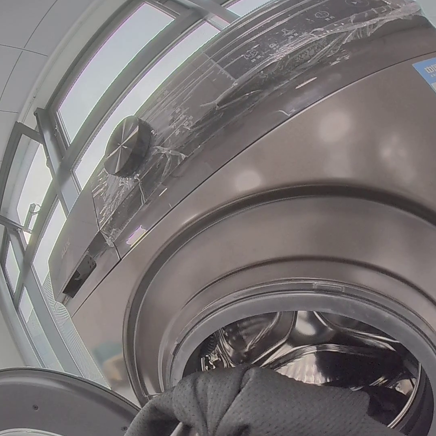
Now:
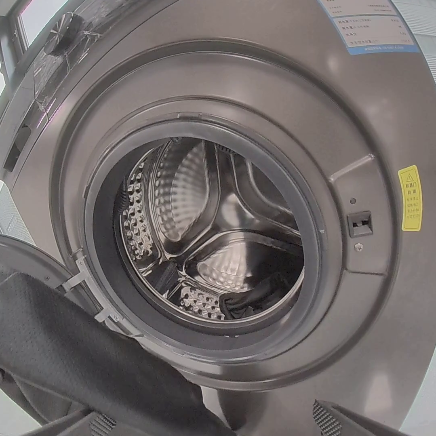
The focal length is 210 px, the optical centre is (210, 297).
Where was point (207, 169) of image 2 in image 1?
hidden
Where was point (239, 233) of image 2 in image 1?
[317, 345]
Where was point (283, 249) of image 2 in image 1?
[358, 353]
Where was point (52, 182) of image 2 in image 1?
[128, 326]
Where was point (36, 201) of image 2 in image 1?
[105, 338]
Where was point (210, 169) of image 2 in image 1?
hidden
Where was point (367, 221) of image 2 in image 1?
out of view
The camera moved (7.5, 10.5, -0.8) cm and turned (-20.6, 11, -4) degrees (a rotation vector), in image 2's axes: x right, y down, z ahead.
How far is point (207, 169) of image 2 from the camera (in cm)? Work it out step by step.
Same point in image 1: hidden, so can't triangulate
Depth by eye ≈ 42.9 cm
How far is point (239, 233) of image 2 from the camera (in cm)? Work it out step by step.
Same point in image 1: (317, 345)
Lens distortion: too large to triangulate
Depth by eye ≈ 48.4 cm
